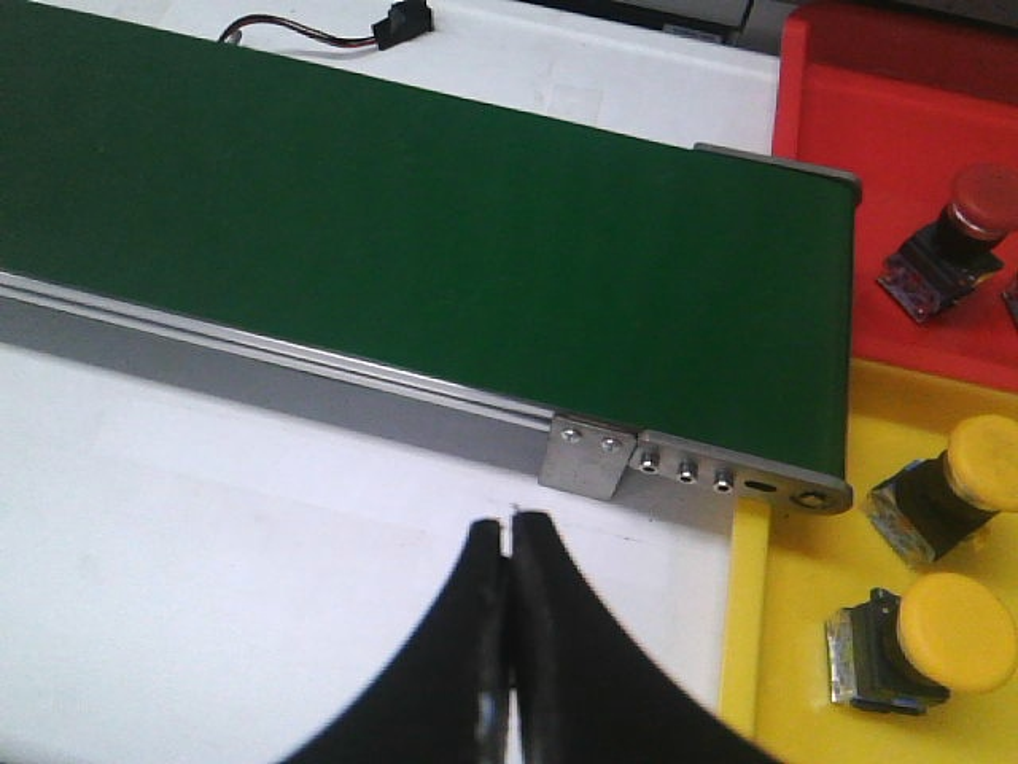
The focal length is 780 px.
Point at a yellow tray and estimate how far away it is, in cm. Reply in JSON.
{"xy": [818, 565], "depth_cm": 33.9}
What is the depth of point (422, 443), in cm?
36.1
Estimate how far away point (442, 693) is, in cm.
7.1
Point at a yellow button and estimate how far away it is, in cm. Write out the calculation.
Pixel: (956, 629)
Edges: (957, 575), (957, 689)
Size in the image = 689 - 575 = 114 px
Real size: about 3.6 cm
Distance = focal length * real size / size in the image = 780 * 3.6 / 114 = 24.6 cm
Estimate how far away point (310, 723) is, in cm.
30.1
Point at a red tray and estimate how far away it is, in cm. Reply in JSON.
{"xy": [899, 99], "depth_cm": 48.8}
